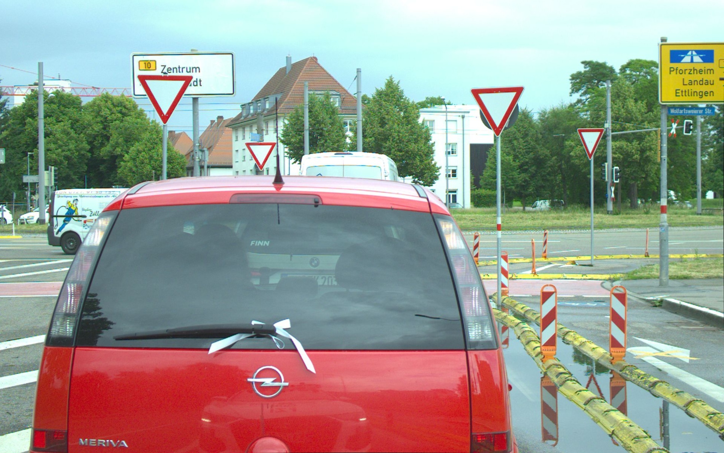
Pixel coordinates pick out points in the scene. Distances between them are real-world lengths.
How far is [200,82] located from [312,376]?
15523mm

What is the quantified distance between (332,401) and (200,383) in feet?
1.33

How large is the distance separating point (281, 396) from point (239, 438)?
177mm

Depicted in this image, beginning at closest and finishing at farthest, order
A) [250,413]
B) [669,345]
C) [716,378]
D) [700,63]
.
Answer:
[250,413]
[716,378]
[669,345]
[700,63]

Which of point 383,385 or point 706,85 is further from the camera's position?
point 706,85

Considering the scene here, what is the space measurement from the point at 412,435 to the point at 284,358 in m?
0.46

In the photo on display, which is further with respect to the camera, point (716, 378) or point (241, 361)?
point (716, 378)

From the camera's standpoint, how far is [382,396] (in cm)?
395

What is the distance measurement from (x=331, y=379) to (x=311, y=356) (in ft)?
0.33

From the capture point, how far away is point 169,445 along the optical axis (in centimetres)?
393

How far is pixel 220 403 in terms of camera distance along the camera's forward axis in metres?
3.92

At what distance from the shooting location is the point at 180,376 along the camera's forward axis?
3.93 metres

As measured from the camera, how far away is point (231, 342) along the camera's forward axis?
390cm

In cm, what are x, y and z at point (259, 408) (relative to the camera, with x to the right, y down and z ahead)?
(-30, 55, 388)

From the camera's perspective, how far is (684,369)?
1241 cm

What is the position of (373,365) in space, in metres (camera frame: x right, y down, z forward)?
(0.04, 0.43, 3.92)

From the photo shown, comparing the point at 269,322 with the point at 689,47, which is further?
the point at 689,47

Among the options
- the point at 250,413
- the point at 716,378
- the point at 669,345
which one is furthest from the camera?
the point at 669,345

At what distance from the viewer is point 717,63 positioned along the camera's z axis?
23.2m

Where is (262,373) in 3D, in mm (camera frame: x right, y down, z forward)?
(-295, 454, 3906)

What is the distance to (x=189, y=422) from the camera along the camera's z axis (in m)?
3.90

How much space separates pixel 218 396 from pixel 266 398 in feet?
0.65

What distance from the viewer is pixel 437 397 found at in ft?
13.0
